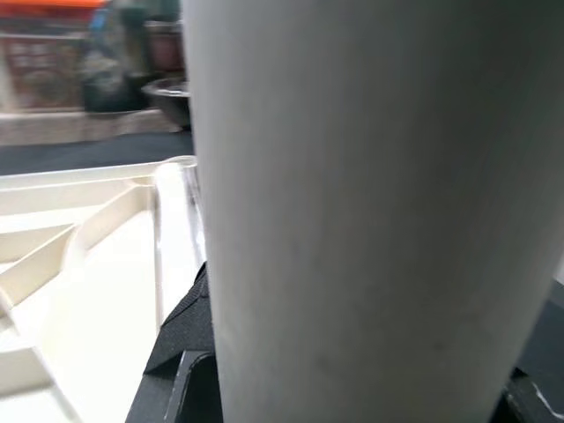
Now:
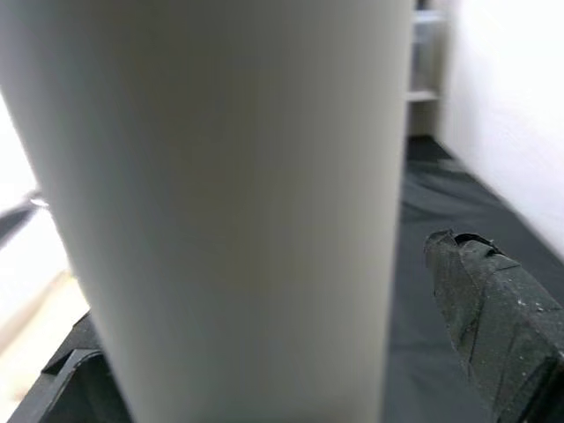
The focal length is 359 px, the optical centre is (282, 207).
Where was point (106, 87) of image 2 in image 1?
out of view
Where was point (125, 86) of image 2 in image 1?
out of view
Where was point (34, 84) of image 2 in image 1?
out of view
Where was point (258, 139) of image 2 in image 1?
out of view
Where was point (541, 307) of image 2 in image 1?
out of view
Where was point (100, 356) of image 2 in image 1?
on the gripper
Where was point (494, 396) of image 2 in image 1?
out of view
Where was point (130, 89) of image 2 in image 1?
out of view
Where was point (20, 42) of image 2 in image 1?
out of view
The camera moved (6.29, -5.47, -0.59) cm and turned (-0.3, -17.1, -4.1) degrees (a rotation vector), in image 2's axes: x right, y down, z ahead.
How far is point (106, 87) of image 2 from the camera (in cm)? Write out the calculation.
Match in image 1: out of view, so can't triangulate
Estimated depth ~ 3.6 cm
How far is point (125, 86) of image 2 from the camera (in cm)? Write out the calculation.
Match in image 1: out of view, so can't triangulate
Estimated depth ~ 3.6 cm
